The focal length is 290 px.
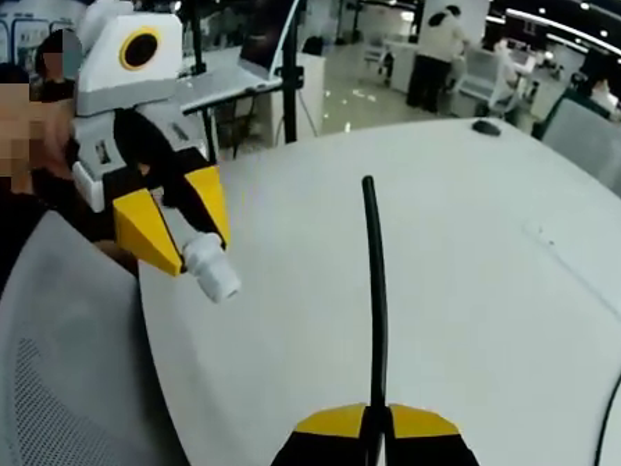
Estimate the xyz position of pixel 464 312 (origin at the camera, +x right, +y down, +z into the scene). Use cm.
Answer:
(18.0, 9.2, 30.2)

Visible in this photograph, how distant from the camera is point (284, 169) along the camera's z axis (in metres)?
0.56

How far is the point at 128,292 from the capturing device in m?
0.34

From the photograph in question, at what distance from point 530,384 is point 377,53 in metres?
4.78

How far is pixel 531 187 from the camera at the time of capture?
20.90 inches

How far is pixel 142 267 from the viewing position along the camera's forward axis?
1.243 ft

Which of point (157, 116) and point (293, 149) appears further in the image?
point (293, 149)

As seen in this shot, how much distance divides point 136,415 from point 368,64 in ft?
16.30

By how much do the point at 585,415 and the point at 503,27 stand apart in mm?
3751

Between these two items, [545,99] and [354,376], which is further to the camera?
[545,99]

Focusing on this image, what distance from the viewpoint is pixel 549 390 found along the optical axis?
208 mm

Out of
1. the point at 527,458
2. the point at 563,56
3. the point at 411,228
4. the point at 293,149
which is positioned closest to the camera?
the point at 527,458

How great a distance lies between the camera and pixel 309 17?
422.0 cm

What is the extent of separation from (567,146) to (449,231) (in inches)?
32.12

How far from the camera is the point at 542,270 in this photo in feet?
1.12

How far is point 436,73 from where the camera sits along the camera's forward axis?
2881mm

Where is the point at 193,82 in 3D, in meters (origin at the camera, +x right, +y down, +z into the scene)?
(-0.320, -0.391, 0.657)

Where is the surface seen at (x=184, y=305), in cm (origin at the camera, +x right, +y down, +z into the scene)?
(-15.8, 8.3, 32.9)

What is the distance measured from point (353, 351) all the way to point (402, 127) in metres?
0.65

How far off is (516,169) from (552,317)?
18.28 inches

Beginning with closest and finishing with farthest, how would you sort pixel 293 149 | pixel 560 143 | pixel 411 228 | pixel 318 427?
pixel 318 427 < pixel 411 228 < pixel 293 149 < pixel 560 143

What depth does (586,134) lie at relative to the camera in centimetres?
64.1

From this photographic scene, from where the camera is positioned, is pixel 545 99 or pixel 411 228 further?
pixel 545 99
